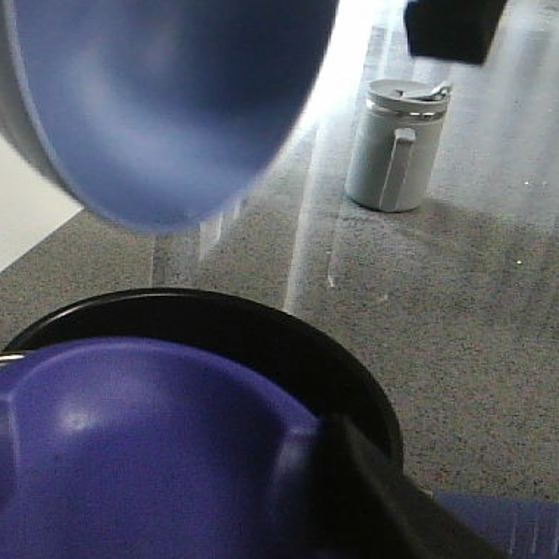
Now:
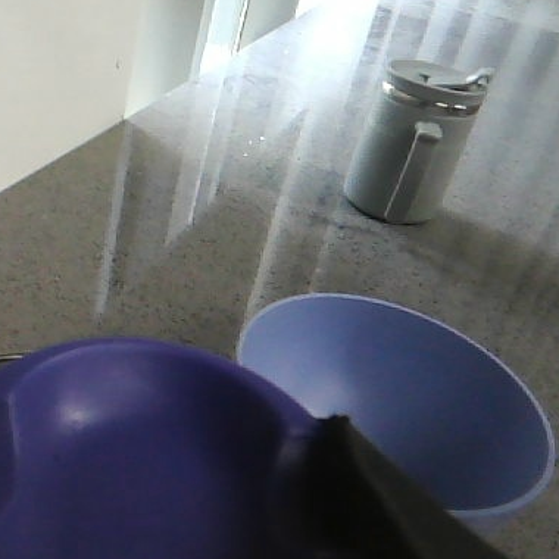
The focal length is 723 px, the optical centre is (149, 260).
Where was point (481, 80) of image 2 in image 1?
[444, 90]
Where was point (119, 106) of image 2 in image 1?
hidden
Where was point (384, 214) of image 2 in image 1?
[378, 205]
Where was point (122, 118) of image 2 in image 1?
hidden
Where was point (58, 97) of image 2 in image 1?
hidden
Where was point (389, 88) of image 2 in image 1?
[371, 105]
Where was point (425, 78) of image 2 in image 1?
[400, 93]
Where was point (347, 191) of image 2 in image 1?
[348, 191]
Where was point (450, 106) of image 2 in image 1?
[421, 114]
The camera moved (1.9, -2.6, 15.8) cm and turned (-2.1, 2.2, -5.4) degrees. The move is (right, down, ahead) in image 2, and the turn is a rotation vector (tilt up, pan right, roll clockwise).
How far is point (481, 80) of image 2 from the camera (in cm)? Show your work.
In image 1: (444, 90)
Lens distortion: small
Without the rotation = (444, 90) rotated by (2.1, -2.2, 5.4) degrees = (430, 92)
Disparity in x = 430 - 481 = -51 px
Pixels from centre = 430 - 149 = 281 px
Depth = (focal length * move right - pixels from centre * move ahead) / disparity = (723 * 1.9 - 281 * 15.8) / (-51) = (1373.7 - 4439.8) / (-51) = -3066.1 / (-51) = 60.1 cm
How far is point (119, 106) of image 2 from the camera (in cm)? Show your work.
In image 1: hidden, so can't triangulate
Depth ≈ 72.0 cm
